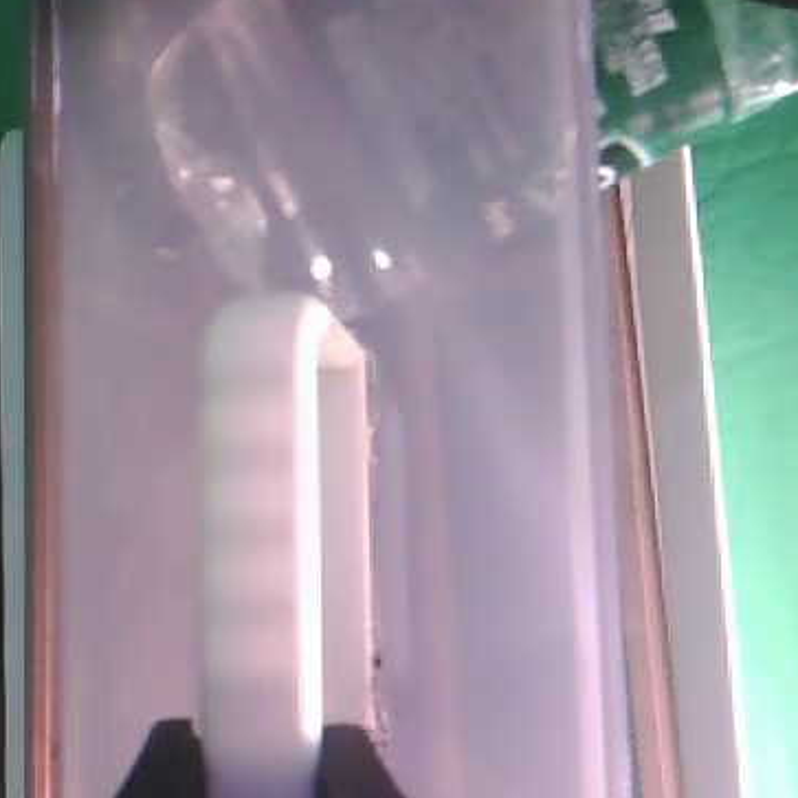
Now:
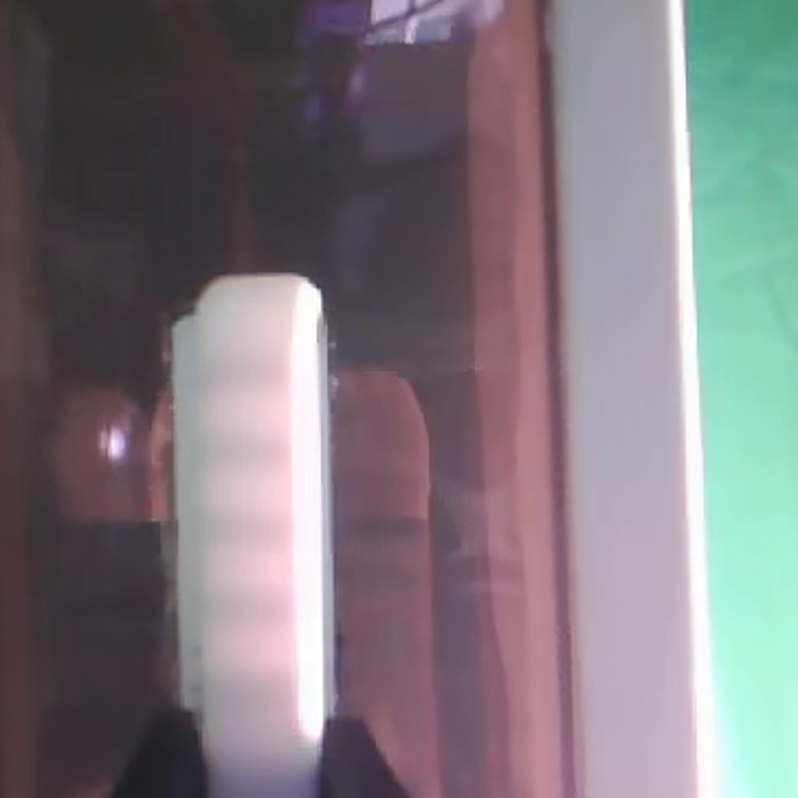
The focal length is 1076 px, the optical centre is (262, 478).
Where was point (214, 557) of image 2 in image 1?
moved
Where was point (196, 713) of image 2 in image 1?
moved
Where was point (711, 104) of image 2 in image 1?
[775, 281]
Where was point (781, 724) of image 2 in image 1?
out of view
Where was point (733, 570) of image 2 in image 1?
out of view
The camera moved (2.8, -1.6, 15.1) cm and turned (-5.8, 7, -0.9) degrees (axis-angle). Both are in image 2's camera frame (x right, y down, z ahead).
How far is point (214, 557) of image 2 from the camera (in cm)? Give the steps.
Match in image 1: it moved, so can't triangulate
Depth: about 10.5 cm
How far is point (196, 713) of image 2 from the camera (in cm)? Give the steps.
Match in image 1: it moved, so can't triangulate
Depth: about 10.9 cm
